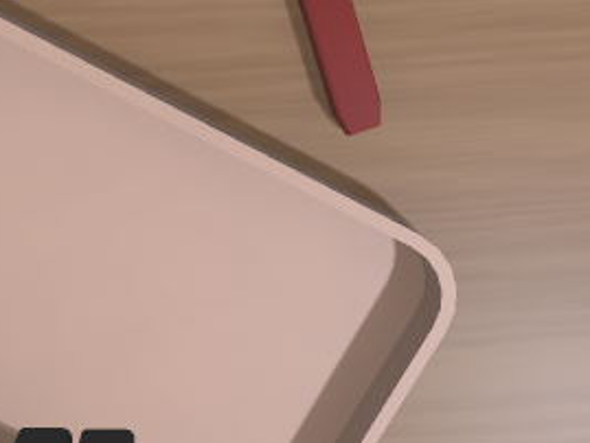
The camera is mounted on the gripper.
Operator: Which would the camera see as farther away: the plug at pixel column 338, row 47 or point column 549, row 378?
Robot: Point column 549, row 378.
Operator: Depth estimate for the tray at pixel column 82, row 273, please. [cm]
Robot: Approximately 22.0 cm.
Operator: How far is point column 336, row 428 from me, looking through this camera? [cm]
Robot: Approximately 24.0 cm.
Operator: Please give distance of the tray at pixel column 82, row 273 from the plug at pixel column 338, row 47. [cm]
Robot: Approximately 8.6 cm.
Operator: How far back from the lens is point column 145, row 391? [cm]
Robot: Approximately 23.0 cm.
